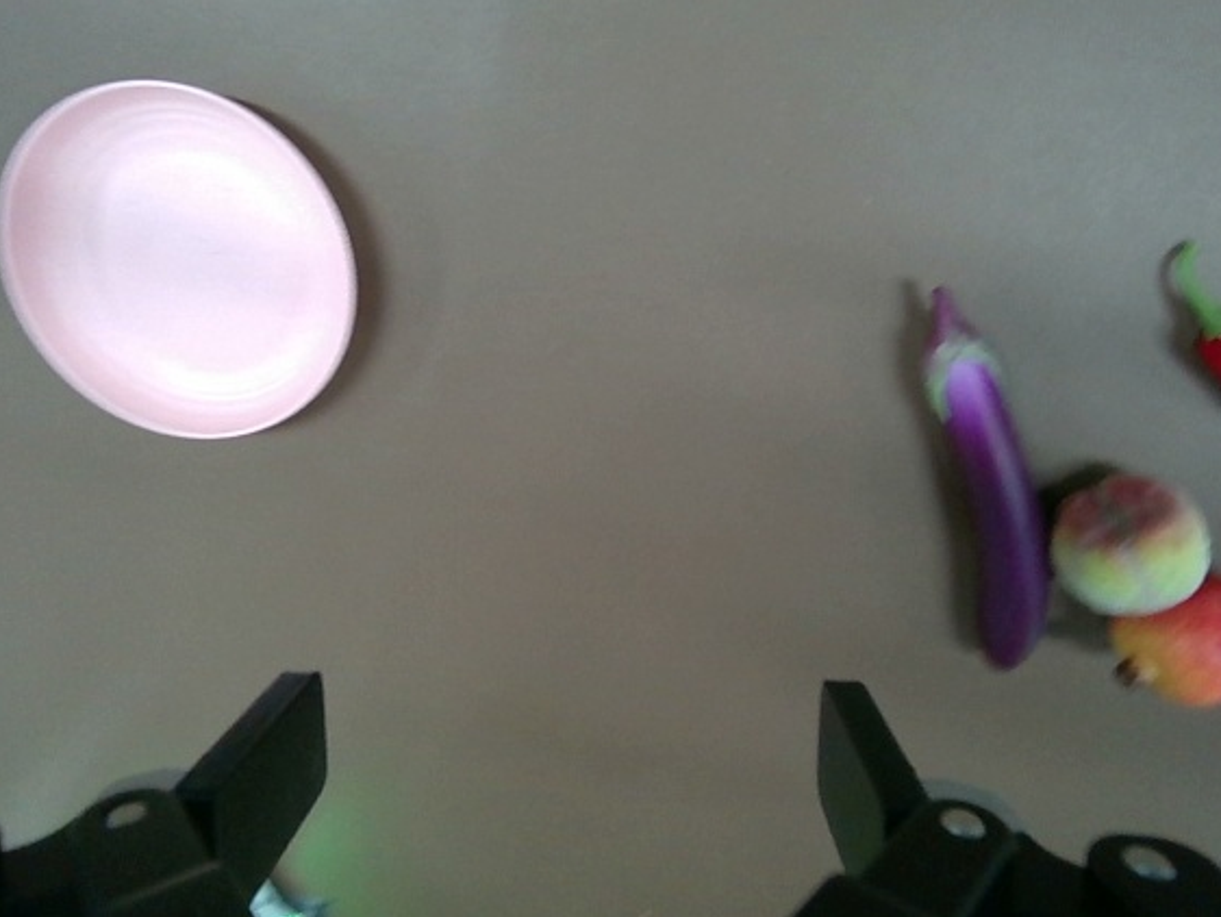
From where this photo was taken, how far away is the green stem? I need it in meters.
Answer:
About 0.453 metres
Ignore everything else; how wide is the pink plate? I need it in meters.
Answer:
About 0.201 metres
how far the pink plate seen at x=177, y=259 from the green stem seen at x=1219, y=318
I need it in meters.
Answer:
About 0.580 metres
